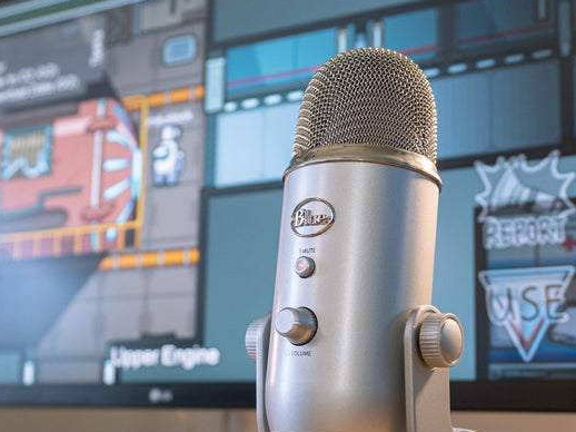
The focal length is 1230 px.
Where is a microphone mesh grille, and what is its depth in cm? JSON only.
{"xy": [368, 105], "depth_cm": 55.5}
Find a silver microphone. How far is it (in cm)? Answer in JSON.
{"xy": [351, 258], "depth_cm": 54.2}
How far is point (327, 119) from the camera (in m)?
0.564
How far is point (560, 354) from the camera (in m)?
0.732
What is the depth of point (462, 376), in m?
0.767
